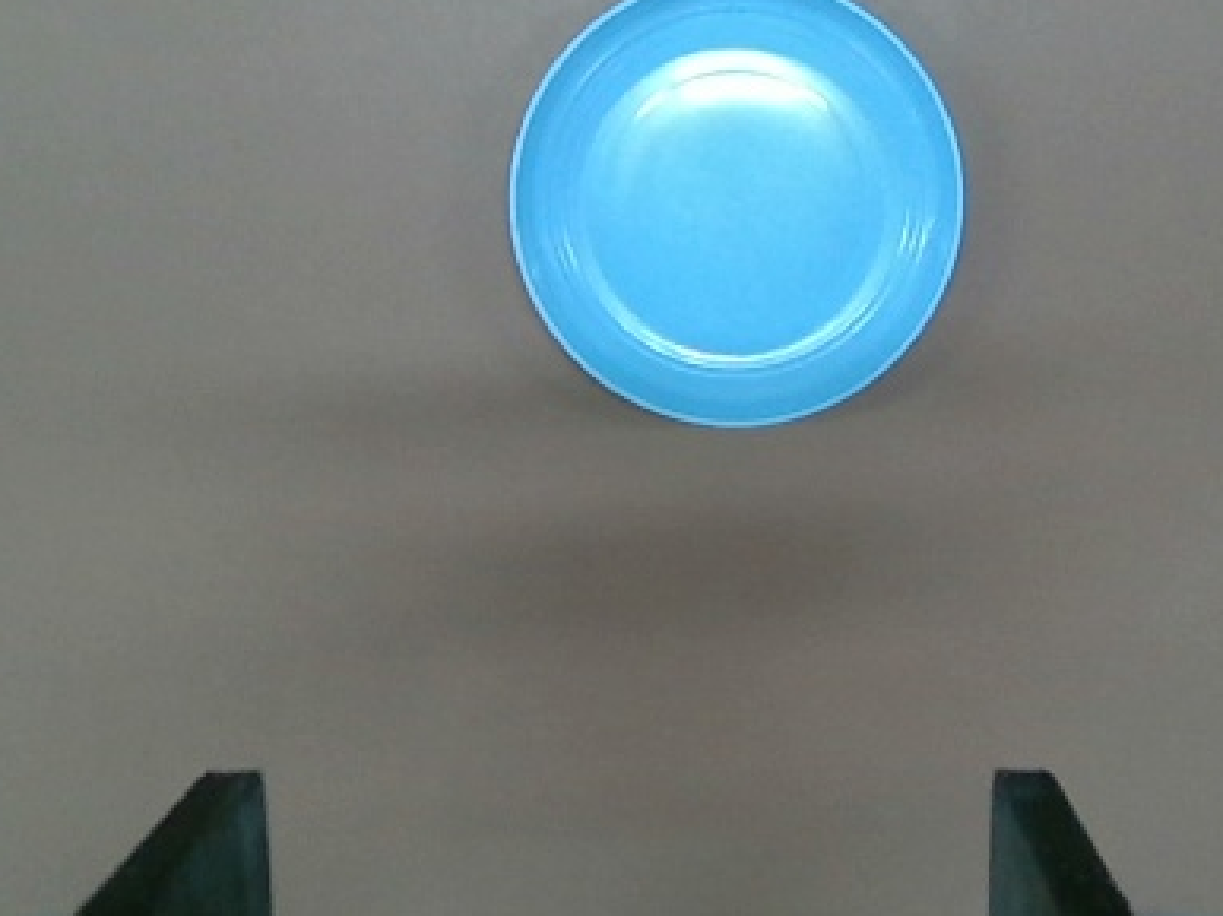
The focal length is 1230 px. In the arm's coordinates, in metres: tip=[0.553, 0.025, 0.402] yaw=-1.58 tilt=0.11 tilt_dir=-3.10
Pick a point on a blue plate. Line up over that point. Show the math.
Blue plate: pixel (739, 153)
Spot straight below the gripper: (681, 294)
Error right in the picture ≈ 0.028 m
Error up in the picture ≈ 0.063 m
Picture right, in the arm's axes = (cos(yaw), sin(yaw)) = (cos(-1.58), sin(-1.58)) = (-0.009, -1.000)
Picture up, in the arm's axes = (-sin(yaw), cos(yaw)) = (1.000, -0.009)
Move = error right · picture right + error up · picture up = 0.028 · (-0.009, -1.000) + 0.063 · (1.000, -0.009) = (0.063, -0.029) m
Target = tip + move = (0.553, 0.025) + (0.063, -0.029) = (0.616, -0.004) m
Distance to move = √(0.063² + (-0.029)²) = 0.069 m
Lined up already (within 0.02 m)? 0.069 ≥ 0.02, so no
